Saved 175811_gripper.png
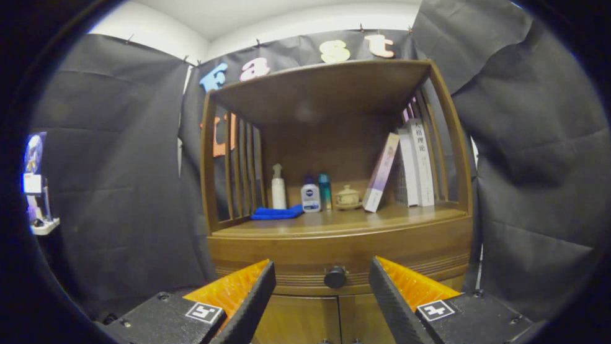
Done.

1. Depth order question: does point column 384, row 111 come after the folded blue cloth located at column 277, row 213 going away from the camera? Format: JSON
{"value": true}
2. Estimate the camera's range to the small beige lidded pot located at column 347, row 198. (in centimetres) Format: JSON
{"value_cm": 58.7}
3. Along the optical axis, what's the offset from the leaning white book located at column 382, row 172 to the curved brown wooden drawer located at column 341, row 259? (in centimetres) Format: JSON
{"value_cm": -17.0}
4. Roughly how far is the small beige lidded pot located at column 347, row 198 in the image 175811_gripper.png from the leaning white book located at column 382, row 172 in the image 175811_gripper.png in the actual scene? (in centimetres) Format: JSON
{"value_cm": 15.2}
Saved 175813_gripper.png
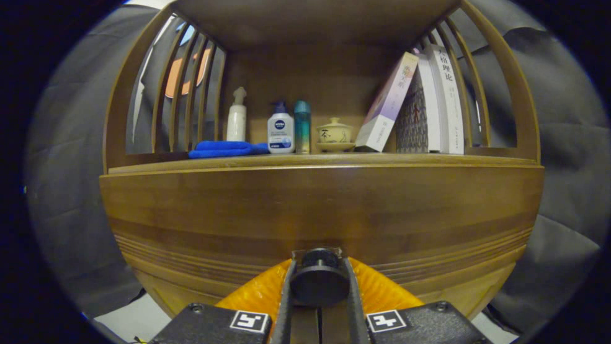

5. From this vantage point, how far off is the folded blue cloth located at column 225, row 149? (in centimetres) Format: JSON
{"value_cm": 35.0}
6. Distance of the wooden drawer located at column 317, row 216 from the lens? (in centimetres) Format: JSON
{"value_cm": 13.7}
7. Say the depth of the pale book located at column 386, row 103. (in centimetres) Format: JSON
{"value_cm": 28.0}
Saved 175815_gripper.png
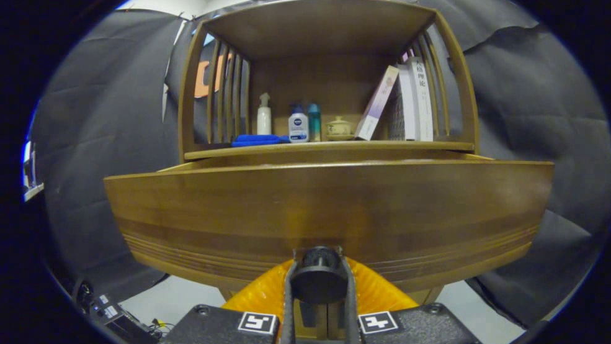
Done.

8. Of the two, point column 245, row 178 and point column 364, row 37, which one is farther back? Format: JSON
{"value": "point column 364, row 37"}
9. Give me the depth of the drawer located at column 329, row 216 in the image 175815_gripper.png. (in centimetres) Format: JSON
{"value_cm": 14.2}
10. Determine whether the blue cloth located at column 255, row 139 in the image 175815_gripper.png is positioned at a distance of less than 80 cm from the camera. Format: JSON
{"value": true}
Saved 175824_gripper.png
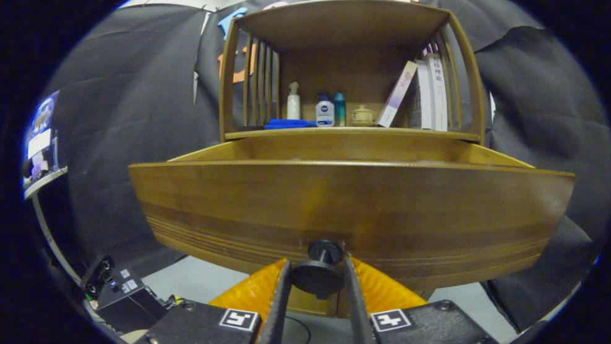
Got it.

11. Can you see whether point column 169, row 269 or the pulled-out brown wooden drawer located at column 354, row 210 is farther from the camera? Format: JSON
{"value": "point column 169, row 269"}
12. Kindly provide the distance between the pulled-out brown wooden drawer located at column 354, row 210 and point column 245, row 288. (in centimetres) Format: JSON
{"value_cm": 9.4}
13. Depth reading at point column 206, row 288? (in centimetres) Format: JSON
{"value_cm": 72.3}
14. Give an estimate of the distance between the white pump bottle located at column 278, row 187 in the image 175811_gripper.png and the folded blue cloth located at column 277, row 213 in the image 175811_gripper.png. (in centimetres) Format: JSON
{"value_cm": 13.9}
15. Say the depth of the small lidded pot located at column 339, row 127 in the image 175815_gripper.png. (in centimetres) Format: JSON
{"value_cm": 53.8}
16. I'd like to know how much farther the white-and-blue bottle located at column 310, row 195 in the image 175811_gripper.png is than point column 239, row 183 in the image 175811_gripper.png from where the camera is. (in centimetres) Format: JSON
{"value_cm": 10.4}
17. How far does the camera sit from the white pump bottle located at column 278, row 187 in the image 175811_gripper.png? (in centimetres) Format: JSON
{"value_cm": 67.7}
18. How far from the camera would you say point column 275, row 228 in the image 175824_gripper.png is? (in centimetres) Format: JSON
{"value_cm": 15.8}
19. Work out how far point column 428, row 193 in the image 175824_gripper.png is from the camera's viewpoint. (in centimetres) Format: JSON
{"value_cm": 11.5}
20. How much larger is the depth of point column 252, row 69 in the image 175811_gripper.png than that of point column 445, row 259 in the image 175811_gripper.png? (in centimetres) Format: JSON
{"value_cm": 95.5}
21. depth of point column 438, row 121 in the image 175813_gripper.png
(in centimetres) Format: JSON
{"value_cm": 28.9}
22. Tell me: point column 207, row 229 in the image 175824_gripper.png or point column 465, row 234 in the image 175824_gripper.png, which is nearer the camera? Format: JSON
{"value": "point column 465, row 234 in the image 175824_gripper.png"}
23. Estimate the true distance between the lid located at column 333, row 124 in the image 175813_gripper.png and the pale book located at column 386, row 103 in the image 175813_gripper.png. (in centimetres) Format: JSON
{"value_cm": 13.6}
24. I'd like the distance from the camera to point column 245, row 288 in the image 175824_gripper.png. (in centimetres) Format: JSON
{"value_cm": 9.3}
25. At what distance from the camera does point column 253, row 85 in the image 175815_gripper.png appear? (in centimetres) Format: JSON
{"value_cm": 64.0}
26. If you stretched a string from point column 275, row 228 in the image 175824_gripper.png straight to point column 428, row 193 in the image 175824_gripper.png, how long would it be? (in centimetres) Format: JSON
{"value_cm": 12.2}
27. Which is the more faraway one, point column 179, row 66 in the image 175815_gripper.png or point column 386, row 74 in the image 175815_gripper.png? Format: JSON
{"value": "point column 179, row 66 in the image 175815_gripper.png"}
